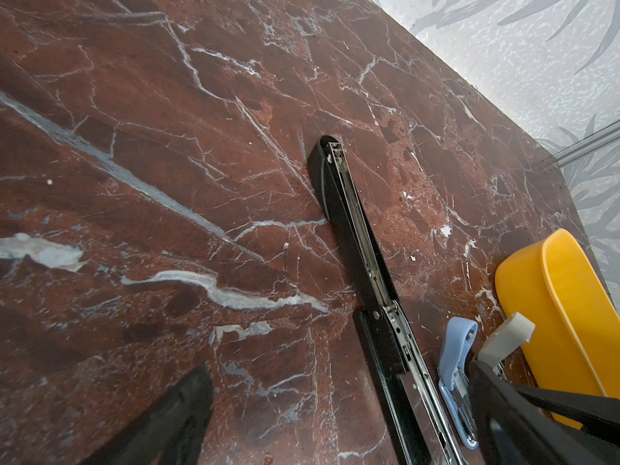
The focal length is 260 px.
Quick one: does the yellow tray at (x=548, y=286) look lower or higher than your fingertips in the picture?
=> higher
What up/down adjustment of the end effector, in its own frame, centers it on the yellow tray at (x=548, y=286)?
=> down 8.1 cm
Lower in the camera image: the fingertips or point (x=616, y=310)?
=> the fingertips
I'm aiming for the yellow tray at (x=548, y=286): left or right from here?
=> right
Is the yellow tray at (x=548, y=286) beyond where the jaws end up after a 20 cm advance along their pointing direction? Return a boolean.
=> false
